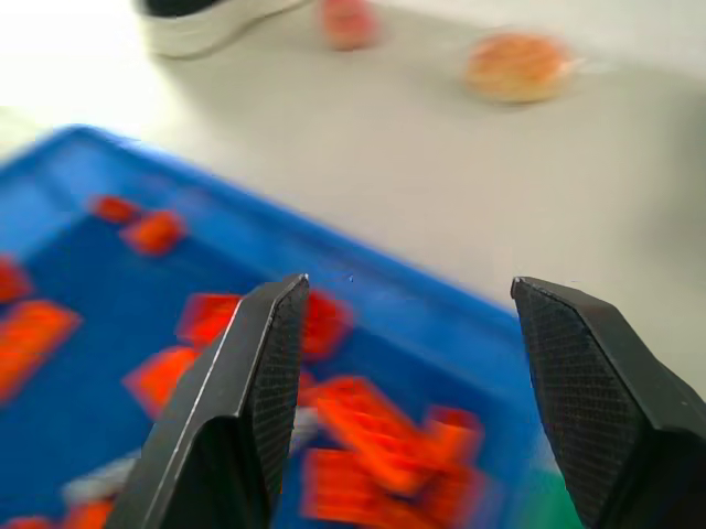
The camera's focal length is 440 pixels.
Looking at the spot at pixel <438, 421> and the spot at pixel <634, 429>, the one further back is the spot at pixel <438, 421>.
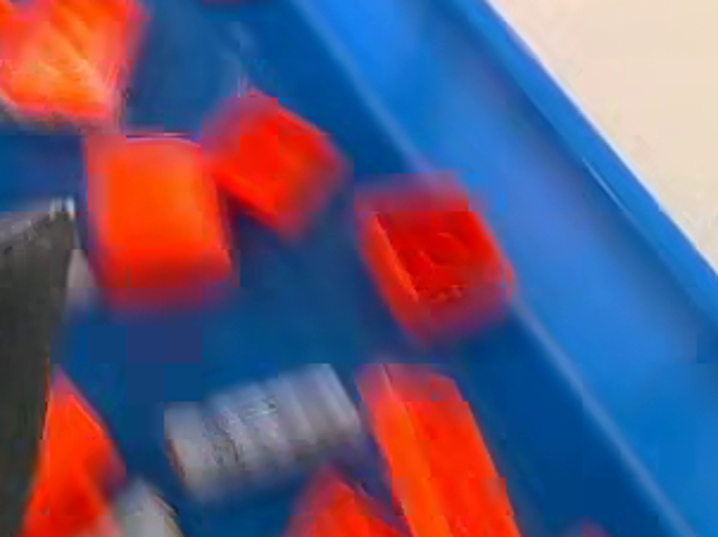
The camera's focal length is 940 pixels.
Looking at the spot at pixel <602, 196> and the spot at pixel <348, 96>, the one further back is the spot at pixel <348, 96>.
